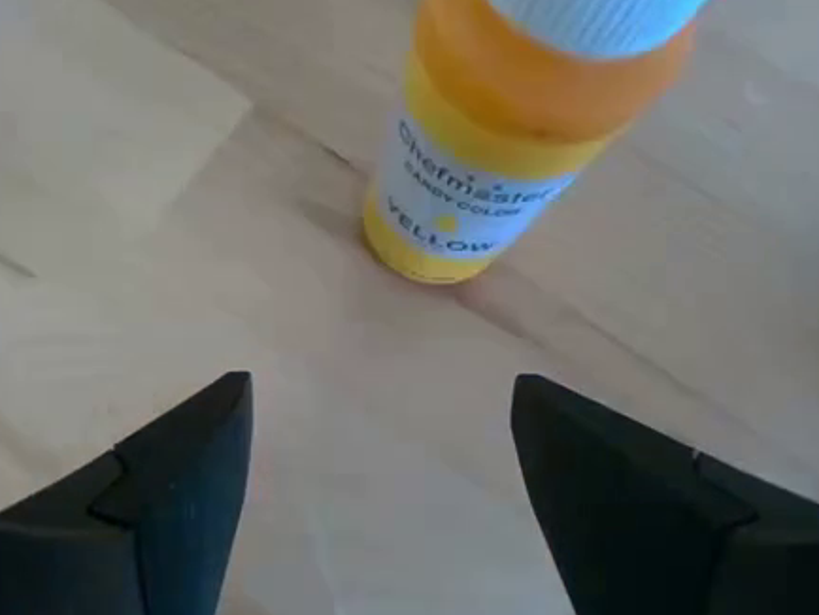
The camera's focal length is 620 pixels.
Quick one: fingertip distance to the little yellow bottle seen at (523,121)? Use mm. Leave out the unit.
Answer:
54
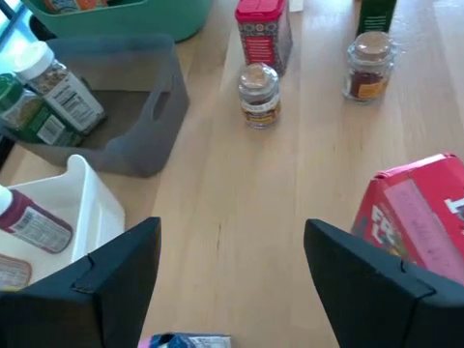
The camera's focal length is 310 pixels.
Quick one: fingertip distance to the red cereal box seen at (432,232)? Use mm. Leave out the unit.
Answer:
88
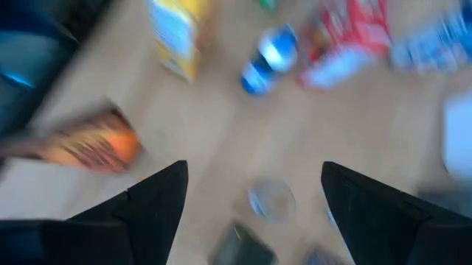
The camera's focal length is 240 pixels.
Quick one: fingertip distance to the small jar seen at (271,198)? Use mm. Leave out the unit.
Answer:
137
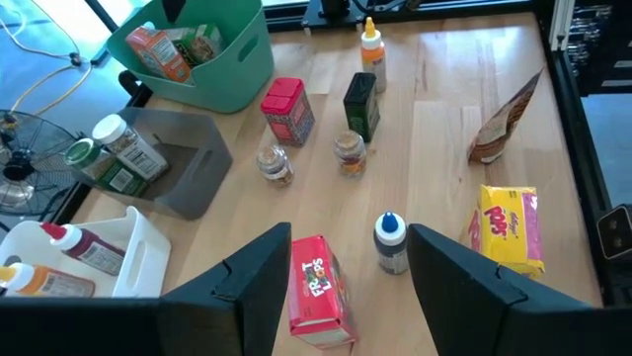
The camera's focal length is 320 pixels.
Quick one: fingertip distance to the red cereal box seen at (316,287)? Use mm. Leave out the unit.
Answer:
152
